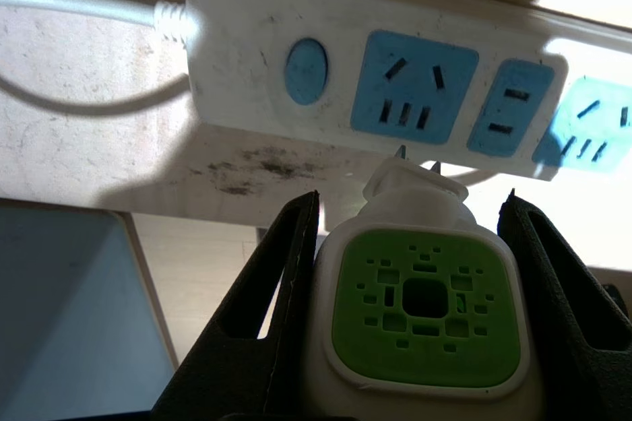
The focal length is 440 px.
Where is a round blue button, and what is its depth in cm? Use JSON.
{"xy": [306, 69], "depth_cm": 14.6}
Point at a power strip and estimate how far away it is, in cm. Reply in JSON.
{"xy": [372, 64], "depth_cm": 14.7}
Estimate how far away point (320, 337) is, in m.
0.08
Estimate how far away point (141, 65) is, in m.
0.17
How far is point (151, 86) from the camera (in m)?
0.17
